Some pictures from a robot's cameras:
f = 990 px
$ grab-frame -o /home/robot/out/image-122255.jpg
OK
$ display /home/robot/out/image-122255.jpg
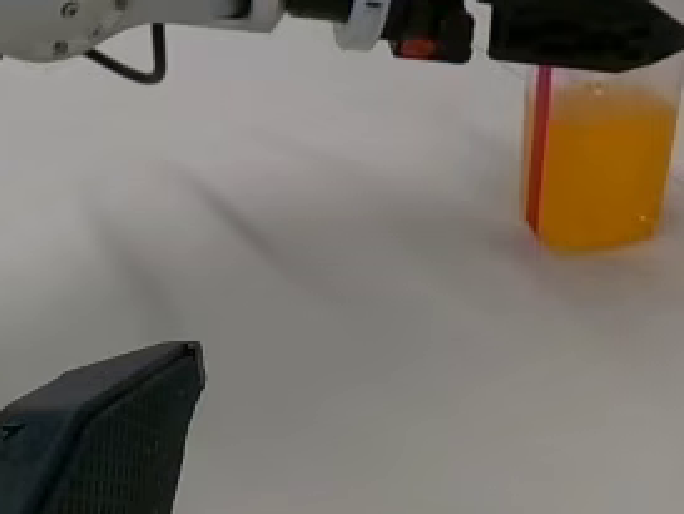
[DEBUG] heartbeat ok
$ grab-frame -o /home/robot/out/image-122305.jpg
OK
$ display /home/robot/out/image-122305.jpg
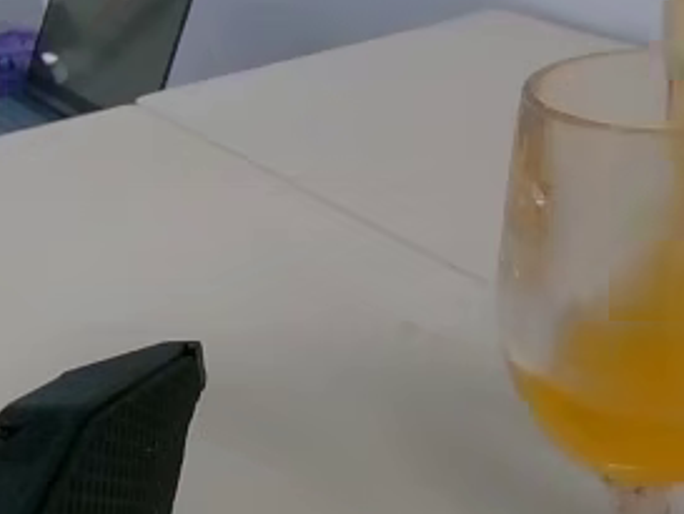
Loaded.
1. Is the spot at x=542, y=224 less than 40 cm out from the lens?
Yes
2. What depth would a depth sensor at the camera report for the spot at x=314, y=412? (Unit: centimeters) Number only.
38.2
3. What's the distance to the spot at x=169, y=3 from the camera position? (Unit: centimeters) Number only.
94.4
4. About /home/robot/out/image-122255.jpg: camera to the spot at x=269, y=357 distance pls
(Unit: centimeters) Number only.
34.1
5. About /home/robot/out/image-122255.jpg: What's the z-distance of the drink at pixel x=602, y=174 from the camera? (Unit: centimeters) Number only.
36.9
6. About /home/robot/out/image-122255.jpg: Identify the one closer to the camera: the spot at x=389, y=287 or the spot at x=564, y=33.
spot at x=564, y=33
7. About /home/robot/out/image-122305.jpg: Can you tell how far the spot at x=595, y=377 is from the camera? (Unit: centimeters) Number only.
19.0
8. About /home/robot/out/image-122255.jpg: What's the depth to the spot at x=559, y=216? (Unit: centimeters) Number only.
38.4
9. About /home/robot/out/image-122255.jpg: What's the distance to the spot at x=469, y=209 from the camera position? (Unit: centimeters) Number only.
41.3
